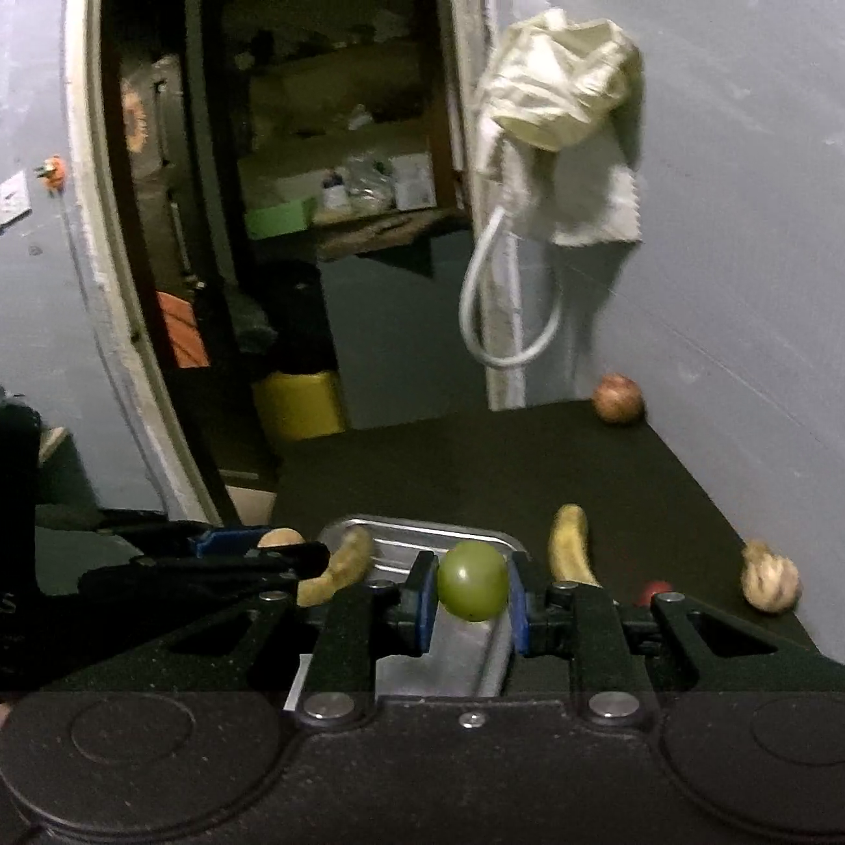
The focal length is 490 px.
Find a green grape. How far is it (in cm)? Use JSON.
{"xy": [472, 573], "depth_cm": 13.7}
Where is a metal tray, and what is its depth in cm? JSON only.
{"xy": [468, 655], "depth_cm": 35.6}
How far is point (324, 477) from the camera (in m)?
0.57
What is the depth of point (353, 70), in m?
1.50
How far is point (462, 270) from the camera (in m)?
1.19
